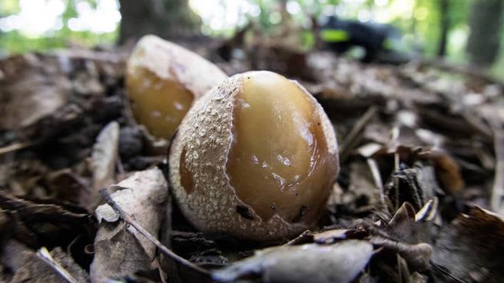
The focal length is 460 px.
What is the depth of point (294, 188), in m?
0.131
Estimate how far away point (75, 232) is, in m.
0.128
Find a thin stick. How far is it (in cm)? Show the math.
Pixel: (148, 234)
Edges: (99, 191), (208, 274)
Span in pixels = sqrt((208 - 99)^2 + (274 - 191)^2) = 137 px
Physical span: about 3.7 cm
Distance from the camera = focal length * physical span / span in pixels = 460 * 3.7 / 137 = 12.4 cm
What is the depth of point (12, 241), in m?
0.121
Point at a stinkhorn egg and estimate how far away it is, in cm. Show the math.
Pixel: (255, 158)
Edges: (188, 220), (316, 101)
Span in pixels = sqrt((316 - 188)^2 + (220 - 101)^2) = 175 px
Physical span: about 5.0 cm
Distance from the camera = focal length * physical span / span in pixels = 460 * 5.0 / 175 = 13.1 cm
